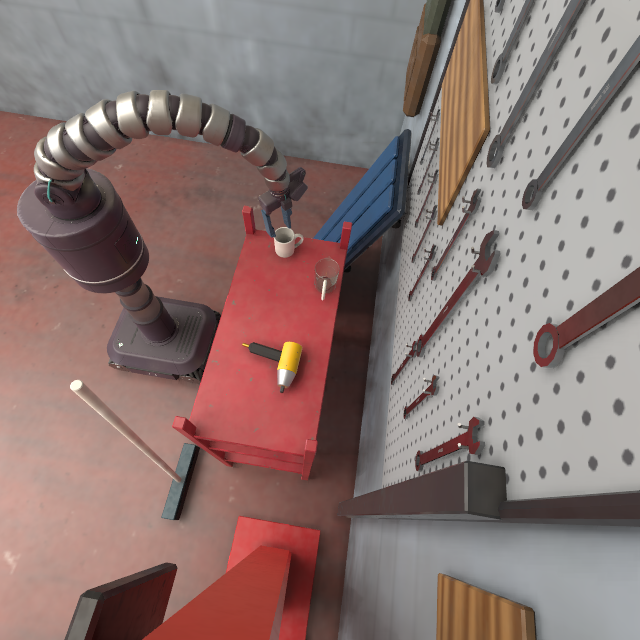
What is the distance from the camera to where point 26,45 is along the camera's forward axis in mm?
2564

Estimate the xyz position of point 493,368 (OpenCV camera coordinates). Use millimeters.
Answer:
(249, 69, 565)

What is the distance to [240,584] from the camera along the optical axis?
2.738 feet

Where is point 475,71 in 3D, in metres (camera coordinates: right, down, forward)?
(0.346, -0.552, 0.877)

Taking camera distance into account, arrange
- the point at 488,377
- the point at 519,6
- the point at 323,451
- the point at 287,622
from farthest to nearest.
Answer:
the point at 323,451
the point at 287,622
the point at 519,6
the point at 488,377

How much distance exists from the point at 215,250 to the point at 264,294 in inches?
49.36

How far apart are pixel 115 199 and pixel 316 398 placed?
0.920 m

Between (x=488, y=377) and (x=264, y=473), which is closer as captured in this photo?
(x=488, y=377)

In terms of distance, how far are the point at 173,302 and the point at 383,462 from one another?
1451 millimetres

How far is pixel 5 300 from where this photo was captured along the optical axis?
235.6 centimetres

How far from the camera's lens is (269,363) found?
1.371 m

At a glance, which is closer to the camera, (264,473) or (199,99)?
(199,99)

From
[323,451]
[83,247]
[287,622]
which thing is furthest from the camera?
[323,451]

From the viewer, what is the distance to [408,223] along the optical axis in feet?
5.100

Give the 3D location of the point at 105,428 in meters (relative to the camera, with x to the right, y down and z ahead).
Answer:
(-1.120, 0.566, 2.060)

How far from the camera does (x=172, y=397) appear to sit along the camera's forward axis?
215.0cm

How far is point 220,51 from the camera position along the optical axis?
239.9 cm

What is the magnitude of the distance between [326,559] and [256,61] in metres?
2.797

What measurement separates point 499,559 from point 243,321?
1106 mm

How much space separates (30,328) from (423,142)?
2330 mm

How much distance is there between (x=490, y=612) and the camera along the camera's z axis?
0.474m

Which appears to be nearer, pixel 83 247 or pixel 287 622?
pixel 83 247

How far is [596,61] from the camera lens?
1.426 ft
